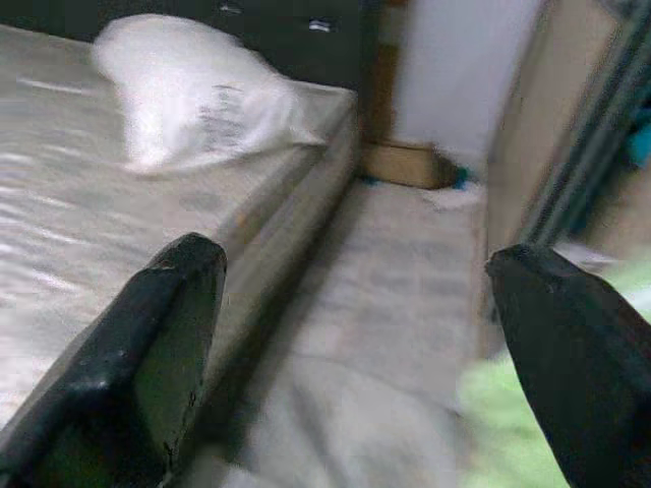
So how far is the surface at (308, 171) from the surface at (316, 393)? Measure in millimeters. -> approx. 494 mm
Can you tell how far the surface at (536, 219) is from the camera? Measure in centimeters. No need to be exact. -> approx. 83 cm
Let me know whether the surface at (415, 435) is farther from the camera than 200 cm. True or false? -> false
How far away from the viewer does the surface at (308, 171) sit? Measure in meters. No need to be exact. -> approx. 0.94 m
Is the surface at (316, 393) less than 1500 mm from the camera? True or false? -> true
